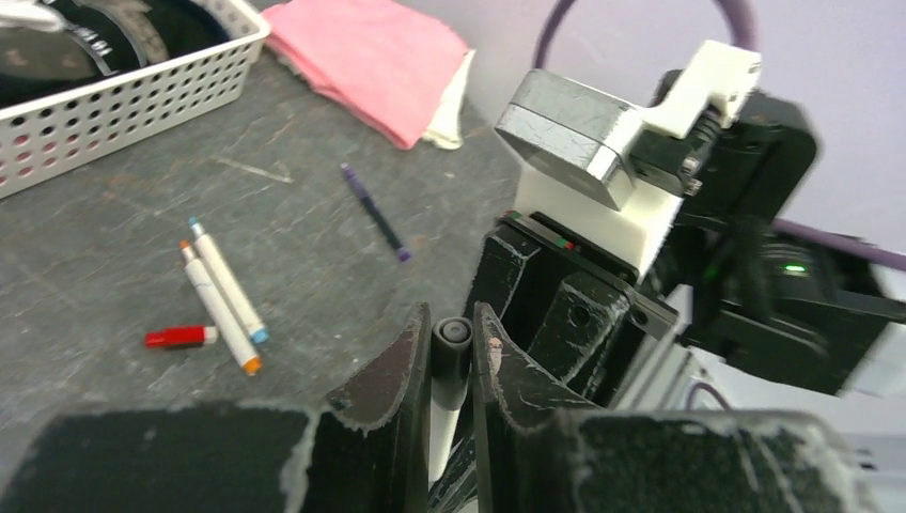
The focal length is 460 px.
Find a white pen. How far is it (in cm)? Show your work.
Location: (224, 278)
Endpoints: (189, 219), (262, 342)
Apparent size = √((262 - 189)² + (342 - 219)²) = 143 px
Actual size ≈ 10.8 cm
Distance from the camera = focal length × actual size / apparent size = 460 × 10.8 / 143 = 34.7 cm
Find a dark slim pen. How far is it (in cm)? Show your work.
Location: (350, 176)
Endpoints: (343, 165), (406, 259)
Apparent size = √((406 - 343)² + (259 - 165)²) = 113 px
Actual size ≈ 11.3 cm
Distance from the camera = focal length × actual size / apparent size = 460 × 11.3 / 113 = 46.0 cm
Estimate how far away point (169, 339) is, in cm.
29.1
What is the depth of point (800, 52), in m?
0.473
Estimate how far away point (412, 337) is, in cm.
11.2
